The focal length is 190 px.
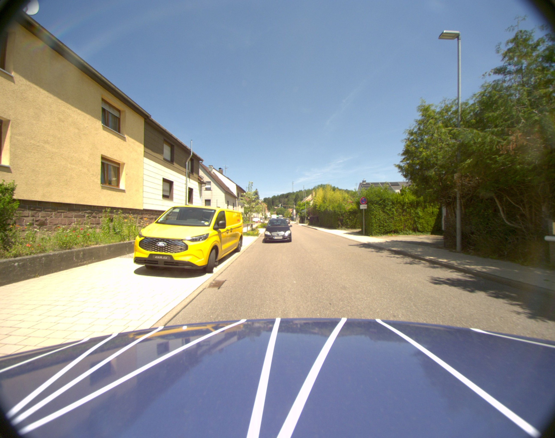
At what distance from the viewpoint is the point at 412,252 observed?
8308 millimetres

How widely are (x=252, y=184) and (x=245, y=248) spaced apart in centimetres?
862

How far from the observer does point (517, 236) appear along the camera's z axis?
5793 millimetres

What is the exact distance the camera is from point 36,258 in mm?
4743

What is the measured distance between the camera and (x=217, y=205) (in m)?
30.0

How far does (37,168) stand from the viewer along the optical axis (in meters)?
6.66

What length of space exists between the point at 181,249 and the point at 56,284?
297 centimetres

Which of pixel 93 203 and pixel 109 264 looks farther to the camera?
pixel 93 203

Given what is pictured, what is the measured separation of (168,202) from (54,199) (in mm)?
7311

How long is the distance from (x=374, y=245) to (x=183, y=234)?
31.2 feet

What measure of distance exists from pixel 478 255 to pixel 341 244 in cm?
594

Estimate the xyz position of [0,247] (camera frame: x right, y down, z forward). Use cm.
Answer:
(-667, 64, 468)

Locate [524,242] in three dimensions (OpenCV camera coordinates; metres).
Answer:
(6.86, 0.61, 5.45)

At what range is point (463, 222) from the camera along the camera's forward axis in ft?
23.6

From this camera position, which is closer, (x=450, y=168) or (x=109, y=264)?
(x=109, y=264)

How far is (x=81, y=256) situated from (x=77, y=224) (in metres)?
1.85

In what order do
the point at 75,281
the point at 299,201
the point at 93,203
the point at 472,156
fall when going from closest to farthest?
the point at 75,281 < the point at 472,156 < the point at 93,203 < the point at 299,201

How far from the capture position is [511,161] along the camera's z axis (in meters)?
5.74

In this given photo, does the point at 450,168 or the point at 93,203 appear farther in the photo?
the point at 93,203

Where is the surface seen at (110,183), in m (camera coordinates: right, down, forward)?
(-8.84, -1.96, 10.27)

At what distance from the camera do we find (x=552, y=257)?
15.7 feet

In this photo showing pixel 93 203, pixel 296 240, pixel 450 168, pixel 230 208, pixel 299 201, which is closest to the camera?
pixel 450 168

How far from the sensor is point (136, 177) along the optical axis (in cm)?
1128
